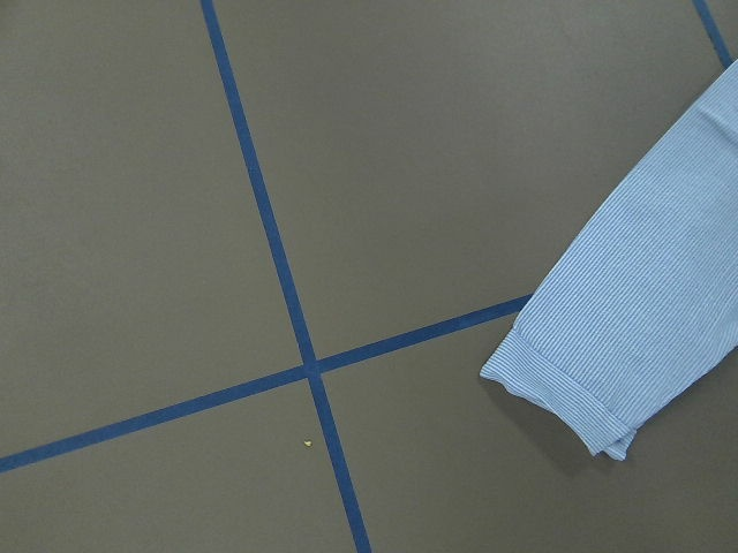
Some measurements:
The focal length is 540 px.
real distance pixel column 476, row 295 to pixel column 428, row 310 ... 1.5 inches
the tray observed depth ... No tray visible
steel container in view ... No
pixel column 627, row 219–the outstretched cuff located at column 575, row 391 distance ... 5.5 inches
